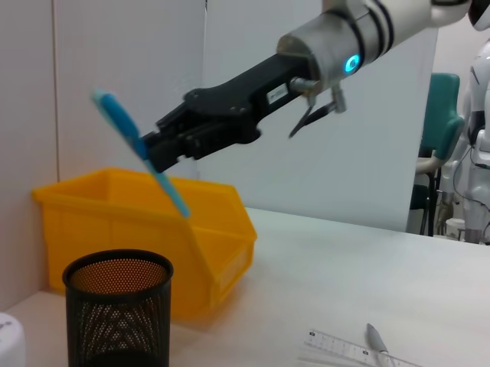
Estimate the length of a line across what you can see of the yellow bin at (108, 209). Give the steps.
Physical size ≈ 23.9 cm
Opposite edges: (44, 228), (252, 259)
Apparent size = √((252 - 44)² + (259 - 228)²) = 210 px
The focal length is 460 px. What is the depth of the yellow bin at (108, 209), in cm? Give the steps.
Depth = focal length · physical size / apparent size = 460 · 23.9 / 210 = 52.4 cm
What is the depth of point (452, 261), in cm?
70.3
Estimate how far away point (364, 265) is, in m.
0.668
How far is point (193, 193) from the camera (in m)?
0.586
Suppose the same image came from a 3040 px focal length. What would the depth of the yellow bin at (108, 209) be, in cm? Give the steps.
Depth = focal length · physical size / apparent size = 3040 · 23.9 / 210 = 346.0 cm
